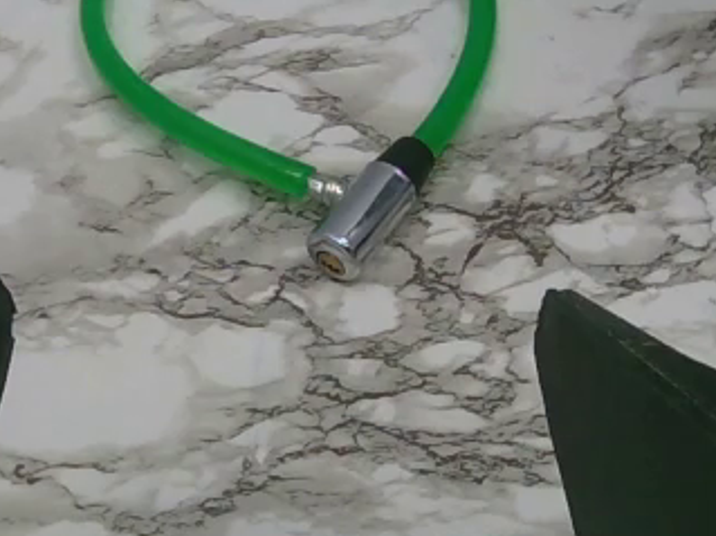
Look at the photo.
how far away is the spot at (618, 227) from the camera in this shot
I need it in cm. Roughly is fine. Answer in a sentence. The depth of the spot at (618, 227) is 32 centimeters.
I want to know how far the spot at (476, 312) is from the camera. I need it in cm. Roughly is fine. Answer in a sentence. In this image, the depth of the spot at (476, 312) is roughly 30 centimeters.
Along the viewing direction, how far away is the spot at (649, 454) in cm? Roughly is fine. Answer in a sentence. The picture puts the spot at (649, 454) at a depth of 11 centimeters.
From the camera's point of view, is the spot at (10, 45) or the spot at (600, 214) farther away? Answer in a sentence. Comparing the spot at (10, 45) and the spot at (600, 214), the more distant object is the spot at (10, 45).
